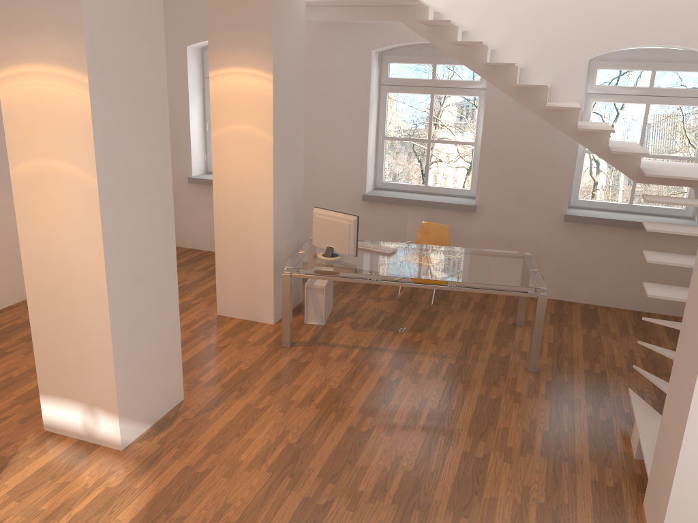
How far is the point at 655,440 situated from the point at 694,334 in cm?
127

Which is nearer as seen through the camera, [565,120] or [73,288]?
[73,288]

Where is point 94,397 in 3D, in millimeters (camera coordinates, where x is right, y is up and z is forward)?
(-1618, -864, 3842)

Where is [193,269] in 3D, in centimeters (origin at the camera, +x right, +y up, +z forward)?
(-191, -10, 746)

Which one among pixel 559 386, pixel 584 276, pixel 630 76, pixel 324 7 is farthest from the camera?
pixel 630 76

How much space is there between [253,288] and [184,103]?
125 inches

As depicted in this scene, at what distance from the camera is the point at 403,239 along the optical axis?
286 inches

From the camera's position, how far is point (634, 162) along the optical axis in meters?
5.62

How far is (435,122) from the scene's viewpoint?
8.84 metres

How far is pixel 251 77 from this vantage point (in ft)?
17.4

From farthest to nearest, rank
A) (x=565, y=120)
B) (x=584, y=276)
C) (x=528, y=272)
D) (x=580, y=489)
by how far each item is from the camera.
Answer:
(x=584, y=276), (x=565, y=120), (x=528, y=272), (x=580, y=489)

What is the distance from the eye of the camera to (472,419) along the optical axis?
14.4ft

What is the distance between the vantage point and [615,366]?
529 centimetres

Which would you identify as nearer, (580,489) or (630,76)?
(580,489)

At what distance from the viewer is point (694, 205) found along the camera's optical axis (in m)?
4.88

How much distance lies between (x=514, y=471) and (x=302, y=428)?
1435mm

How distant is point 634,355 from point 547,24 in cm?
338

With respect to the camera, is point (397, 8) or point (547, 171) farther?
point (547, 171)

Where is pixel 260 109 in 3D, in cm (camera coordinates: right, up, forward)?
(-78, 135, 534)

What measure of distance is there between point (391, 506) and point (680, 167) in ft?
14.0

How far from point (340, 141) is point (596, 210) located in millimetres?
3025

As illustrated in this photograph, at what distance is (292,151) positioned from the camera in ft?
19.1

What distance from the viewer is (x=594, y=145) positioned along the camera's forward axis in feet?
18.7
